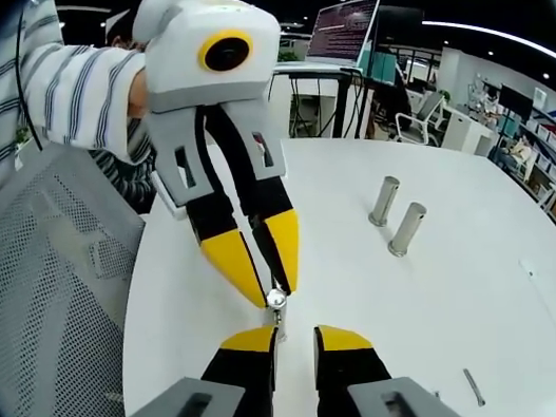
(1) How far is it from the point at <427, 227> over to the point at <136, 296>?
A: 0.220 meters
B: 0.375 meters
Solution: B
(2) Figure out whether the point at <411, 291> or the point at <386, 227> is nearer the camera.
A: the point at <411, 291>
B: the point at <386, 227>
Solution: A
(3) If I'm looking through this camera, how far away is the point at <252, 108>?
A: 0.299 meters
B: 0.139 meters
Solution: B
(4) Which would the camera see as farther away: the point at <428, 364> or the point at <427, 227>?
A: the point at <427, 227>
B: the point at <428, 364>
Solution: A
(5) What's the straight distance from the point at <428, 364> over to the point at <386, 227>?
A: 0.103 meters
B: 0.180 meters
Solution: B
(6) need distance the point at <252, 108> to the point at <212, 276>
A: 0.037 meters
B: 0.156 meters
C: 0.076 meters
D: 0.319 meters
Solution: B
(7) Where along the depth axis is the point at <136, 296>, counting from the camera?
A: 0.179 meters
B: 0.122 meters
C: 0.083 meters
Solution: A
(8) camera to the point at <212, 276> distance pls
A: 0.205 meters
B: 0.433 meters
Solution: A
